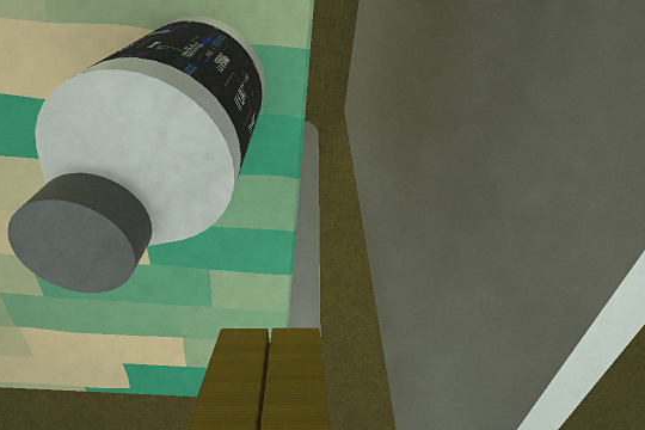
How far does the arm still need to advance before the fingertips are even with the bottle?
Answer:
Around 0.05 m forward.
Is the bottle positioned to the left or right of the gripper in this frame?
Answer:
I'd say left.
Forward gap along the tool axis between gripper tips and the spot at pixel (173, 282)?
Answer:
Around 0.17 m forward.
